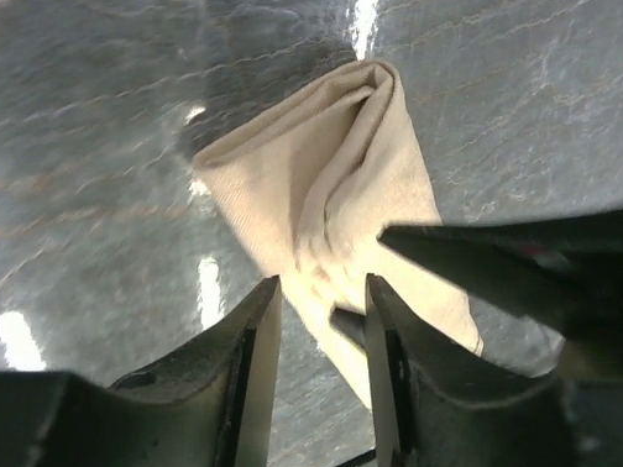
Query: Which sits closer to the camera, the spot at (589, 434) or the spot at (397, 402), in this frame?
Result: The spot at (589, 434).
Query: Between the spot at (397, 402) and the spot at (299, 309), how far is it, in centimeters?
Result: 17.1 centimeters.
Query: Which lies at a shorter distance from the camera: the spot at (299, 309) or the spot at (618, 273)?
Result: The spot at (618, 273).
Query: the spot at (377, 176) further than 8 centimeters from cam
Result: Yes.
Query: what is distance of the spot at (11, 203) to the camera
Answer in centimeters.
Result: 16.6 centimeters.
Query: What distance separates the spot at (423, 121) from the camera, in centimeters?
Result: 23.2 centimeters.
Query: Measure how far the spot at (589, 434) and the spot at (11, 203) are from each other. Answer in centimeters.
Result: 18.2 centimeters.
